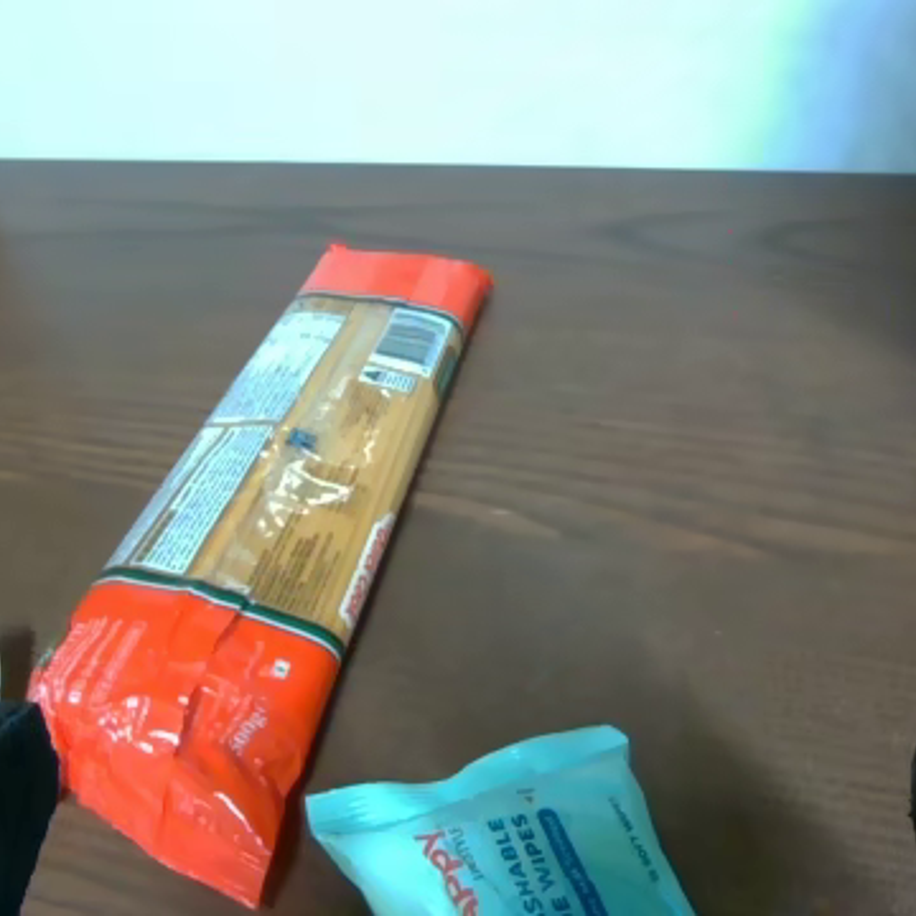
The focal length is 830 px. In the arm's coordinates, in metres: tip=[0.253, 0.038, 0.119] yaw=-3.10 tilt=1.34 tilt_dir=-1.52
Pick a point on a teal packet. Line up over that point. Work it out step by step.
Teal packet: pixel (520, 838)
Spot straight below the gripper: below the image
Offset right in the image ~ 0.012 m
Offset up in the image ~ 0.036 m
Image right, in the arm's axes = (cos(yaw), sin(yaw)) = (cos(-3.10), sin(-3.10)) = (-0.999, -0.042)
Image up, in the arm's axes = (-sin(yaw), cos(yaw)) = (0.042, -0.999)
Move = offset right * image right + offset up * image up = 0.012 * (-0.999, -0.042) + 0.036 * (0.042, -0.999) = (-0.010, -0.036) m
New position = tip + move = (0.253, 0.038) + (-0.010, -0.036) = (0.243, 0.002) m
Distance to move = sqrt((-0.010)**2 + (-0.036)**2) = 0.037 m
Lined up already (within 0.02 m)? 0.037 >= 0.02, so no
